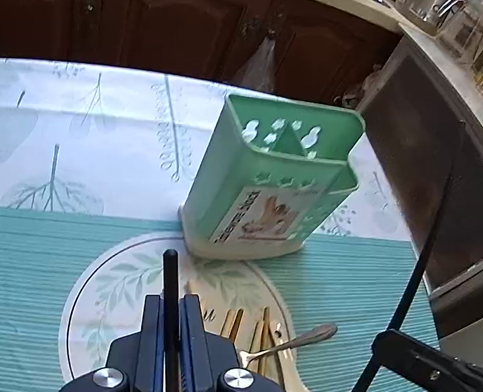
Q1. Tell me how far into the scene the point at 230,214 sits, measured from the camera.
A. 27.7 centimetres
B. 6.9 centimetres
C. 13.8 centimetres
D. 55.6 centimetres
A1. A. 27.7 centimetres

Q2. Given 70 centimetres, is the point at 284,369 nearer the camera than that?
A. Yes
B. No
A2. A. Yes

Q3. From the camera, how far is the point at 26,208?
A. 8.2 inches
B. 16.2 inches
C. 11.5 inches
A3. C. 11.5 inches

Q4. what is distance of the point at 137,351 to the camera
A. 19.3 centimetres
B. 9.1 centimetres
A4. B. 9.1 centimetres

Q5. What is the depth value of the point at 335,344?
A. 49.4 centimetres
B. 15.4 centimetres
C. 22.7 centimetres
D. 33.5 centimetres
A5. D. 33.5 centimetres

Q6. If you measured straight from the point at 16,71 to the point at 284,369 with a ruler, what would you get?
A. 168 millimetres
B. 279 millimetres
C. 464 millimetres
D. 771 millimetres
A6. C. 464 millimetres

